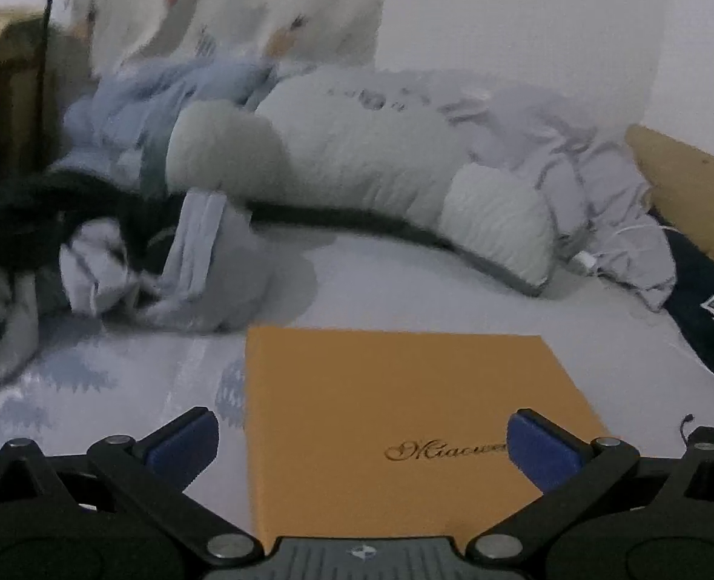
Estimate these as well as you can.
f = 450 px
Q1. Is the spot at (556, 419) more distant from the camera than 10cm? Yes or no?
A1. yes

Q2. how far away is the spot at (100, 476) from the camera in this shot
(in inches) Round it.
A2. The depth is 3in.

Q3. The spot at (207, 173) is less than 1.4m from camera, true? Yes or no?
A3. yes

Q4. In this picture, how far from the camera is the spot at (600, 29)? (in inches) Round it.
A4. 50in or so.

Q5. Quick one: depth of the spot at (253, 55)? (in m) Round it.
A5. Looks like 1.28m.

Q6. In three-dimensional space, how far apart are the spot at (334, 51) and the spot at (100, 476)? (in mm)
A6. I'd say 1463mm.

